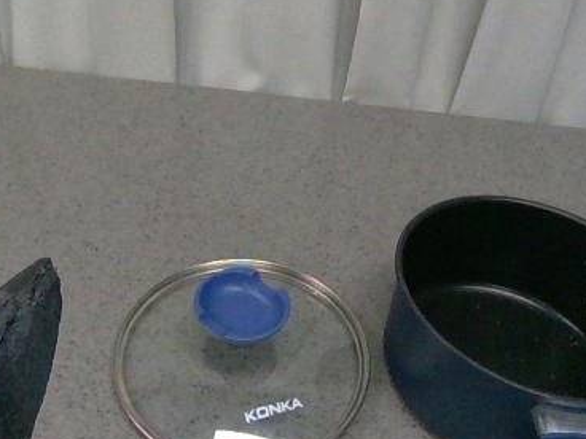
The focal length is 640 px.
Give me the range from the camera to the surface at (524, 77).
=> It's roughly 697 mm from the lens.
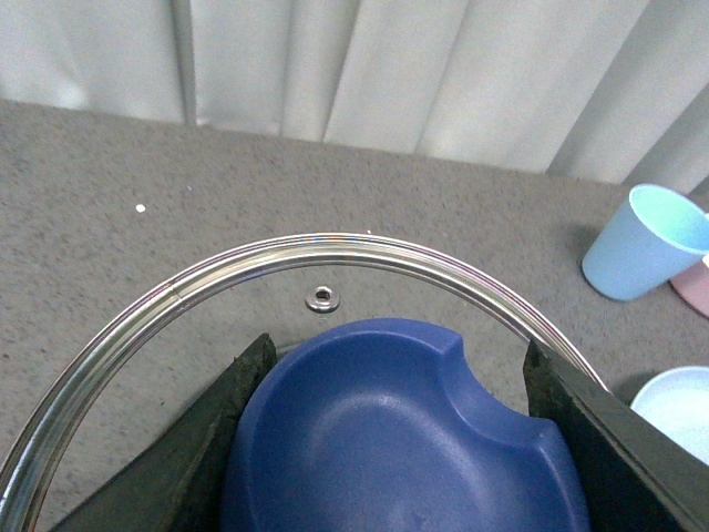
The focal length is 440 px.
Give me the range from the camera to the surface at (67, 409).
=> It's roughly 108 mm from the lens.
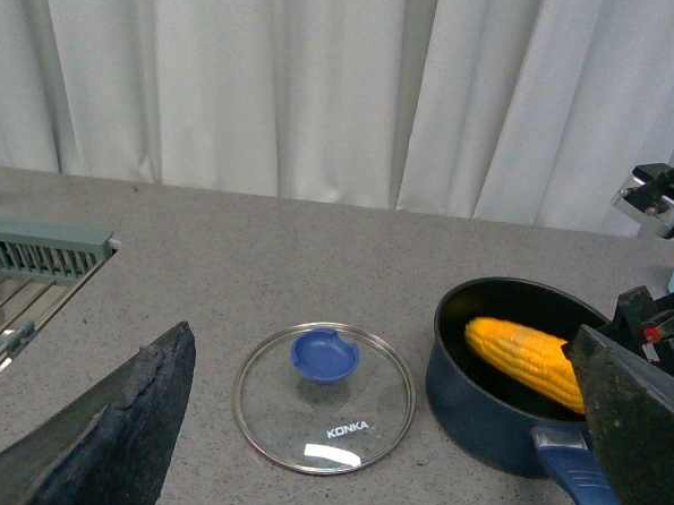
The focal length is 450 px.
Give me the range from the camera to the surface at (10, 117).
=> It's roughly 736 mm from the lens.
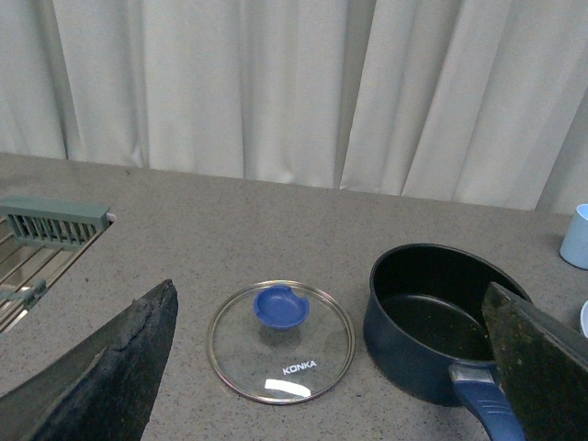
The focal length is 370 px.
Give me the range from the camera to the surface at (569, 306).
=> It's roughly 506 mm from the lens.
